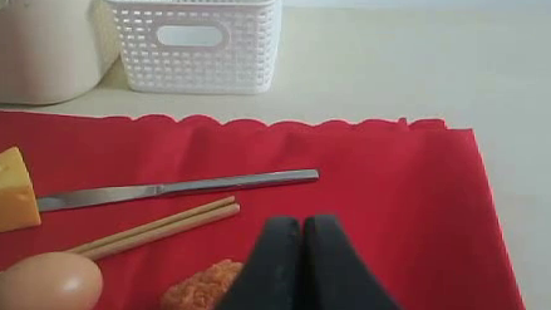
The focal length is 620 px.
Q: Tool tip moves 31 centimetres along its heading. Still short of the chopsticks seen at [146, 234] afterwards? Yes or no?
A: No
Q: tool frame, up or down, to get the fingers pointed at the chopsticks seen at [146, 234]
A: Down
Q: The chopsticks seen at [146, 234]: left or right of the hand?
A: left
